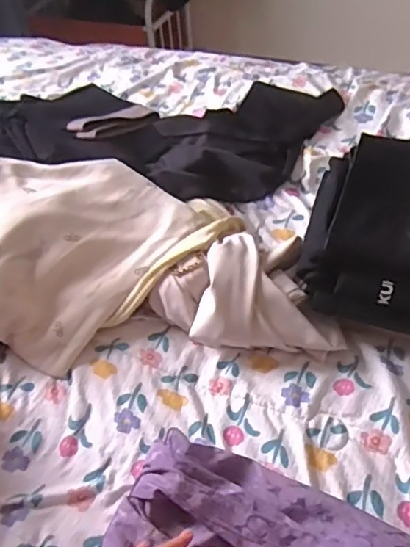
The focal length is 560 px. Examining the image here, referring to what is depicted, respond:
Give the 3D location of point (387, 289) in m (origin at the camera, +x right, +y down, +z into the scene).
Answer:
(0.200, 0.020, 0.619)

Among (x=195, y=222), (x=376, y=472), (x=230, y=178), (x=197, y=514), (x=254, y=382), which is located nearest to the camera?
(x=197, y=514)

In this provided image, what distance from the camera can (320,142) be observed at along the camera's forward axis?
1000 millimetres

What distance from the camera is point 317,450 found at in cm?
59.7

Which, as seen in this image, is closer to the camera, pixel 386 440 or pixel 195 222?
pixel 386 440

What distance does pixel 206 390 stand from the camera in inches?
26.43

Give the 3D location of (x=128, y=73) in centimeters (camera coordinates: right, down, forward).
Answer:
(-16.7, -42.9, 123.2)

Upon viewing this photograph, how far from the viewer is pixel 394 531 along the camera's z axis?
51.7 centimetres

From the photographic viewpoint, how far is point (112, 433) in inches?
24.92

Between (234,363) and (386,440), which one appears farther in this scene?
(234,363)

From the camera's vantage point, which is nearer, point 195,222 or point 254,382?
point 254,382

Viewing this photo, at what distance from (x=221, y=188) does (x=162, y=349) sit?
30.7cm

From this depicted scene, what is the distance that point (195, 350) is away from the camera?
2.339ft

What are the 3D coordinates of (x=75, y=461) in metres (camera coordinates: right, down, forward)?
(-0.150, 0.218, 0.625)

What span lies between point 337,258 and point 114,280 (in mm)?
283

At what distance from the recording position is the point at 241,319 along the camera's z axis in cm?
65.5

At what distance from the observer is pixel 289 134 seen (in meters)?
1.000

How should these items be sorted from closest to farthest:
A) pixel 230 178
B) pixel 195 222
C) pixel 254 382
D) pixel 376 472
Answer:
pixel 376 472, pixel 254 382, pixel 195 222, pixel 230 178

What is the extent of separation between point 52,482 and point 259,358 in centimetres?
28.4

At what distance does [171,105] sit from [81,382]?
66.5 centimetres

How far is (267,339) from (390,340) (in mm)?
168

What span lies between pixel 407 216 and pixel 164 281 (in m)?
0.296

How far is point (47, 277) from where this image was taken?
717 mm
